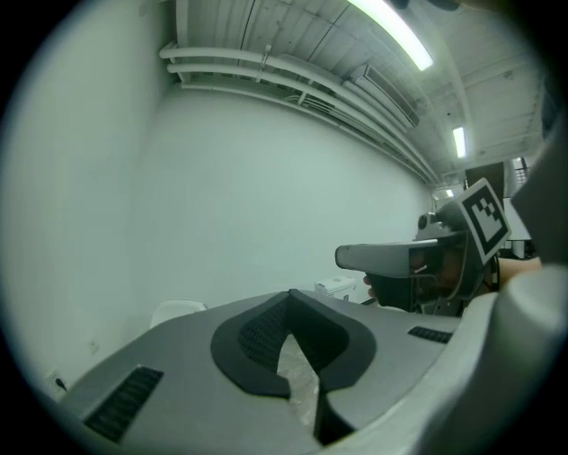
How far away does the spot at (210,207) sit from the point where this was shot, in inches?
around 36.5 in

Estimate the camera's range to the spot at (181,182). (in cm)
around 85.1 cm

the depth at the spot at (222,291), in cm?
around 94.0 cm

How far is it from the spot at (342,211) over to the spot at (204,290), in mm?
around 1457 mm

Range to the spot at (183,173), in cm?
around 85.3 cm

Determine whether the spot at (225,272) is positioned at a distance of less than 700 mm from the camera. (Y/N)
N

